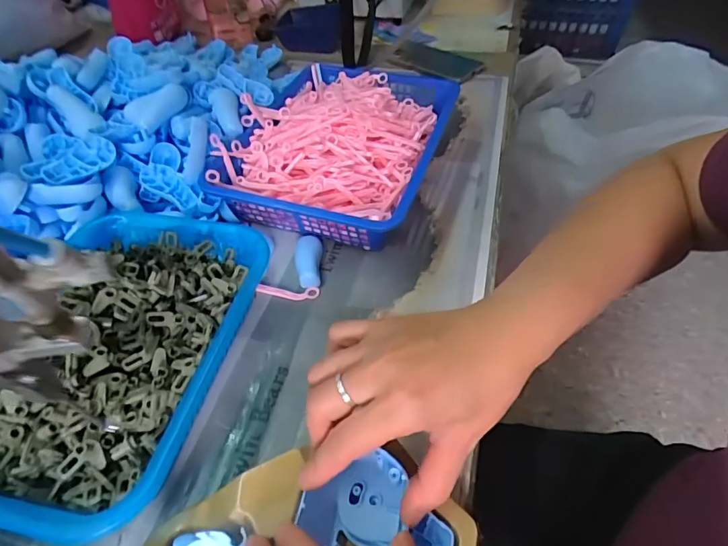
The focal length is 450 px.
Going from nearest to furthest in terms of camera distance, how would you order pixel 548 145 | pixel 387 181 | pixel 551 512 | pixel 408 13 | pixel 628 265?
pixel 628 265, pixel 551 512, pixel 387 181, pixel 548 145, pixel 408 13

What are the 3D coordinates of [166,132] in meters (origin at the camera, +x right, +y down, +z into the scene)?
(-0.226, -0.160, 0.517)

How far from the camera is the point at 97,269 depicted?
13.9 cm

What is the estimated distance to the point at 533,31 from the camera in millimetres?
1367

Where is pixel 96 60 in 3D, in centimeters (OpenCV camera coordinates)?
(-31.9, -25.4, 54.0)

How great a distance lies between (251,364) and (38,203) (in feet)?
0.788

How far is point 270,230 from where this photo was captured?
1.622ft

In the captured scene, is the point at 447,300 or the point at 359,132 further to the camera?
the point at 359,132

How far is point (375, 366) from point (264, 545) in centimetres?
10.8

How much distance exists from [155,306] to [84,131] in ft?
0.811

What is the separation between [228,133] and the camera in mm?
504

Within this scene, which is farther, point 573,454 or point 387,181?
point 387,181

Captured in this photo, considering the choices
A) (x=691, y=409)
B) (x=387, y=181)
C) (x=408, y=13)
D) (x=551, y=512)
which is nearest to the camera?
(x=551, y=512)

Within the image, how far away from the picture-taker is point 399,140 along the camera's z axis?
0.507 meters

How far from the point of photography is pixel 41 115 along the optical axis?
488 mm

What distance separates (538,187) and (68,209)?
72.6cm

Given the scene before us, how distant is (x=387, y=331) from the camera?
264mm

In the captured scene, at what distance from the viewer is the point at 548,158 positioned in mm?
790

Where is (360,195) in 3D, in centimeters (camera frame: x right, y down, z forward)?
(-0.4, -8.1, 47.4)

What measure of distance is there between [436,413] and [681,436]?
1.120 m

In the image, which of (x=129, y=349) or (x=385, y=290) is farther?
(x=385, y=290)

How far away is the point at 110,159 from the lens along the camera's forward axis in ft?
1.469

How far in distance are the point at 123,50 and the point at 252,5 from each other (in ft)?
1.351
